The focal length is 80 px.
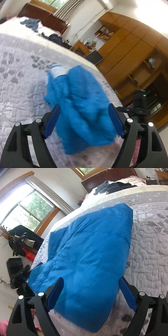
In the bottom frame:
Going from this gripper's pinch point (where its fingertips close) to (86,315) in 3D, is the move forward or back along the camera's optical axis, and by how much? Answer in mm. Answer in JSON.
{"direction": "back", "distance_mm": 39}

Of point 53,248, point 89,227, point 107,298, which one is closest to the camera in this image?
point 107,298

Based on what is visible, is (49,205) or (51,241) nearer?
(51,241)

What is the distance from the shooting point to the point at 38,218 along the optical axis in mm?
1612

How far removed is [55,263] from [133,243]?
0.207m

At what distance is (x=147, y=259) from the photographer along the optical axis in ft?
0.448

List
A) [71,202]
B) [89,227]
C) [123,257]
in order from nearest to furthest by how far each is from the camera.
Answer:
[123,257] < [89,227] < [71,202]

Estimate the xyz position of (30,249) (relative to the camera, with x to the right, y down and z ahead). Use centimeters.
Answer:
(-97.0, -5.0, 120.1)

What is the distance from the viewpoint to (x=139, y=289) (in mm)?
117

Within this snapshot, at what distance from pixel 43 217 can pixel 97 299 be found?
2.182m

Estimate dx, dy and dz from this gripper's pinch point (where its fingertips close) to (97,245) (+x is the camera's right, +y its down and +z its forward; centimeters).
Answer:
(1.2, -5.5, 1.4)

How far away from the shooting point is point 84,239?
167 millimetres

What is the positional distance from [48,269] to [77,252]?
0.089 metres

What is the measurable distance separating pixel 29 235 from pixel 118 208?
1.448 metres

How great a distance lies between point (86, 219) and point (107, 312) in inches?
8.47

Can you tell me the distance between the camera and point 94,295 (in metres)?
0.098

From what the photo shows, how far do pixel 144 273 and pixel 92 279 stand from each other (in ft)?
0.379

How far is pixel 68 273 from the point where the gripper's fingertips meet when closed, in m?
0.043

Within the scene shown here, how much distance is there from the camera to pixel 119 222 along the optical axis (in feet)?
0.486

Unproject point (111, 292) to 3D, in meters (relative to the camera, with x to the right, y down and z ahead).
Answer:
(0.039, 0.059, 0.098)

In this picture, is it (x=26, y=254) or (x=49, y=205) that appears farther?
(x=49, y=205)

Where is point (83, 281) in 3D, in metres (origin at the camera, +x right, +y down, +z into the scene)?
(-0.002, 0.045, 0.116)

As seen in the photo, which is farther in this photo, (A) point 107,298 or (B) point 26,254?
(B) point 26,254

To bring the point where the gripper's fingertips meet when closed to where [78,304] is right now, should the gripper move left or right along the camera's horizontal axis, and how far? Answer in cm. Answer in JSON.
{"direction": "left", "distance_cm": 2.1}

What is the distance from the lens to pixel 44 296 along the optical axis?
0.067 metres

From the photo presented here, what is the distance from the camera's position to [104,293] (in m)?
0.098

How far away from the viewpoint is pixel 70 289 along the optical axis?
117 millimetres
